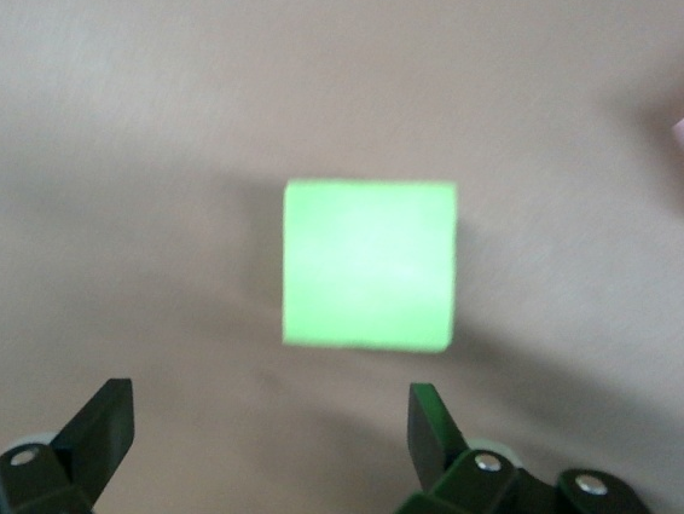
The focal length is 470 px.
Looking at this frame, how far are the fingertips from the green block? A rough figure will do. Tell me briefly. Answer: Around 7 cm, I'd say.
